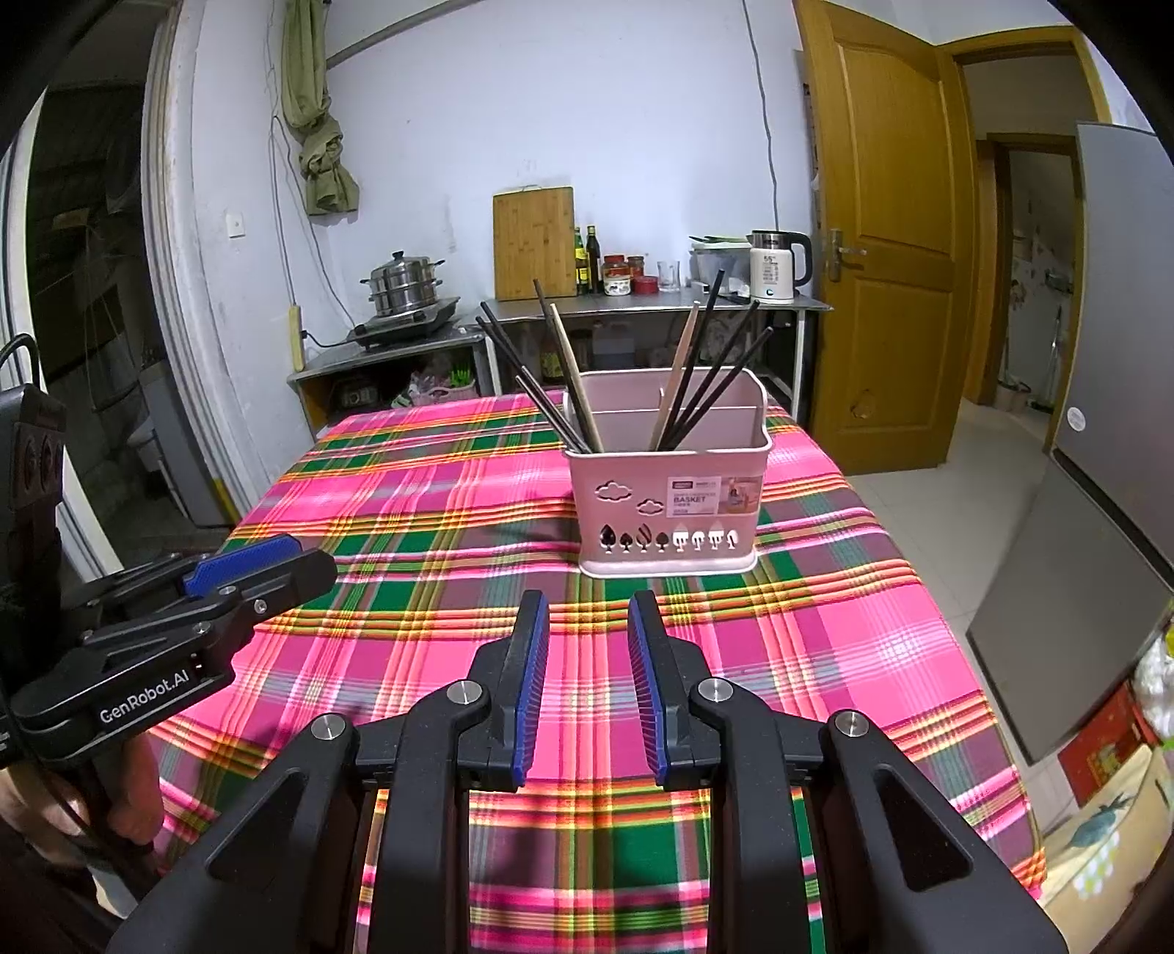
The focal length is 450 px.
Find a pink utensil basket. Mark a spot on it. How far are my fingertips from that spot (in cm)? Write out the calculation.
Where the fingertips would meet: at (588, 618), depth: about 12.9 cm
Pink utensil basket: at (679, 511), depth: about 32.8 cm
Forward = object depth - fingertip depth = 32.8 - 12.9 = 19.9 cm
Right of the fingertips: about 6.8 cm
Down from the fingertips: about -2.3 cm
Total distance = sqrt(forward^2 + right^2 + down^2) = sqrt(19.9^2 + 6.8^2 + (-2.3)^2) = 21.2 cm
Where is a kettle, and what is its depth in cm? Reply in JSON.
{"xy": [772, 260], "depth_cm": 116.5}
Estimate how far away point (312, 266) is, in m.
1.36
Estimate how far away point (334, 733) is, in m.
0.06
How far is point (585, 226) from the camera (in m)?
1.52
